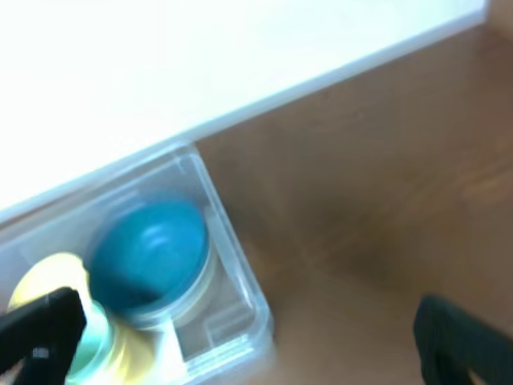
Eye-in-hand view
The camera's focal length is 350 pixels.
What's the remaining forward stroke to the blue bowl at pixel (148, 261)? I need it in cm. ~33.7 centimetres.
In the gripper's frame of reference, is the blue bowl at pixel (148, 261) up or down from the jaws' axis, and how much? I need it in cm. 22.7 centimetres down.
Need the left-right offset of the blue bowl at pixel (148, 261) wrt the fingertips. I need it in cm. 14.0 centimetres to the left.
